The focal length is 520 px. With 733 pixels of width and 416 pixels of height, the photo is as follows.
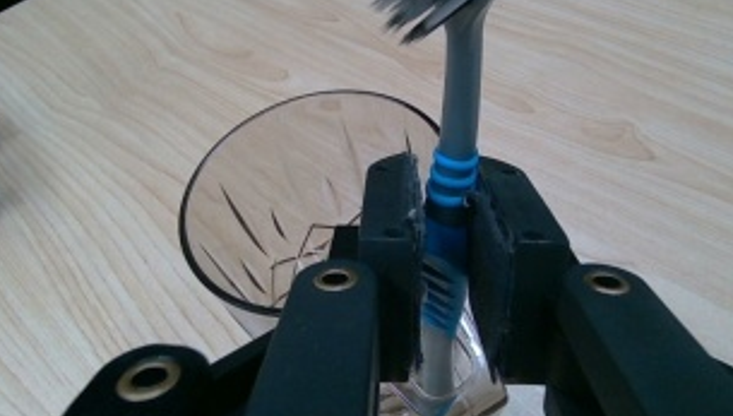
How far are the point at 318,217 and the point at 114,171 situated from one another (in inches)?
6.73

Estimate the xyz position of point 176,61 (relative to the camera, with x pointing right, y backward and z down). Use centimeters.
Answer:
(-13.3, -37.2, -10.4)

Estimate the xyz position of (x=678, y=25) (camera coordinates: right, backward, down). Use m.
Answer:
(0.195, -0.307, -0.114)

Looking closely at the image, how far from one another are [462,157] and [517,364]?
0.04 m

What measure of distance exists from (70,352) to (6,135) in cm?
18.7

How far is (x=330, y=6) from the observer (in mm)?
383

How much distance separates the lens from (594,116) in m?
0.27

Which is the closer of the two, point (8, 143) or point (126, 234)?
point (126, 234)

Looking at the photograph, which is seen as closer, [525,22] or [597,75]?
[597,75]

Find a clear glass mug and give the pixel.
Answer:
[287, 193]

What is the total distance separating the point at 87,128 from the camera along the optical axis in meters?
0.34

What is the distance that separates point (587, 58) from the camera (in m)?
0.30

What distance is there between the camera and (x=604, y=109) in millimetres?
276

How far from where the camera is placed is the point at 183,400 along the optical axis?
5.8 centimetres

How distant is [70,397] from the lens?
23.2 centimetres

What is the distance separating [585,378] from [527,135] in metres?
0.22

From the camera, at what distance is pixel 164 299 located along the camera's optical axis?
0.25 meters

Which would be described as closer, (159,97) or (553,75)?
(553,75)
